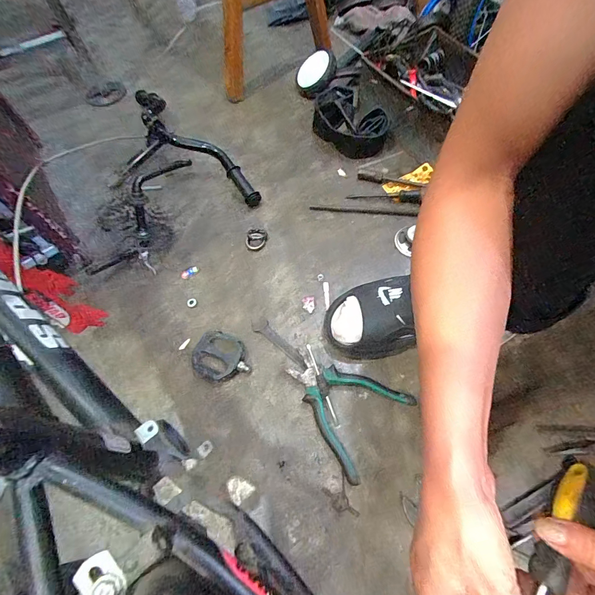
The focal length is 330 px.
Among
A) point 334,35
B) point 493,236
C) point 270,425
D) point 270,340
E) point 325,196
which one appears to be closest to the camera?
point 493,236

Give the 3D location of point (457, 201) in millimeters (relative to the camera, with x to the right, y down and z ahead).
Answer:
(131, -78, 272)

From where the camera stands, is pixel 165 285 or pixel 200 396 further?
pixel 165 285

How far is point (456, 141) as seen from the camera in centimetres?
26.4

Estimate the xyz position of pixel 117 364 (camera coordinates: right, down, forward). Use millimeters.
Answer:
(-285, 106, 530)

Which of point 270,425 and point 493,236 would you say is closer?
point 493,236

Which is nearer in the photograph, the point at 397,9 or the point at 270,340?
the point at 270,340

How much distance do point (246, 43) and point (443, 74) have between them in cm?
58.9

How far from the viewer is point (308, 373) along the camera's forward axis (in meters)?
0.494

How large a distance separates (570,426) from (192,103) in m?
1.037

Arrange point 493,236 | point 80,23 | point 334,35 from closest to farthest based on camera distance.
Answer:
point 493,236 < point 334,35 < point 80,23

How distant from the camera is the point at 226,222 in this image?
2.178 ft

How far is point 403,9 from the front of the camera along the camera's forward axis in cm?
90.8

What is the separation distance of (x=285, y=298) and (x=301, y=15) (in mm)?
971

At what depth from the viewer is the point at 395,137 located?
702 mm

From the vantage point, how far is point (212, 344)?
0.529m

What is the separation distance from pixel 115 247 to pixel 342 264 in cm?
42.2

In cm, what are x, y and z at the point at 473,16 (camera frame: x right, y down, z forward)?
(37.1, -59.3, 70.5)

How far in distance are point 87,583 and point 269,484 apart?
0.305 m

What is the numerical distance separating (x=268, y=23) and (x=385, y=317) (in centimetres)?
100.6

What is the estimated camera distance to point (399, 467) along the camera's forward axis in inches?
17.54

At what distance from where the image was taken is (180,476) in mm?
318

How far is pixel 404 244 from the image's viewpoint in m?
0.602
